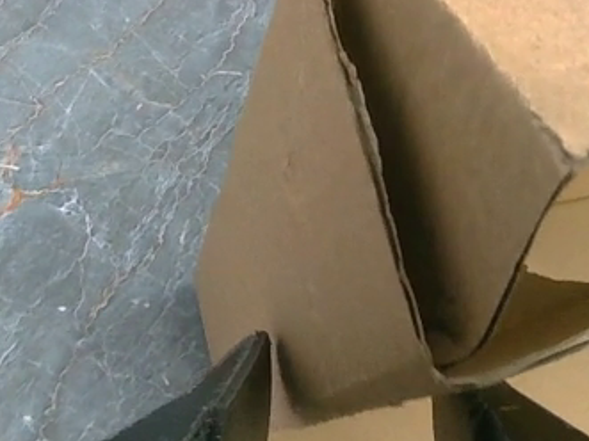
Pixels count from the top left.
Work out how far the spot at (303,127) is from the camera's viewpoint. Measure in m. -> 0.116 metres
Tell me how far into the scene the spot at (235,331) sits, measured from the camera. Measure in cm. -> 19.2 centimetres
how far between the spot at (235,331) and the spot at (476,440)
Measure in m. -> 0.108 metres
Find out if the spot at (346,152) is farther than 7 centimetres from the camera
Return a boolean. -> true
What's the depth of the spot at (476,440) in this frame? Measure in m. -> 0.092 metres
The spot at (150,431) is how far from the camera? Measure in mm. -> 93 millimetres
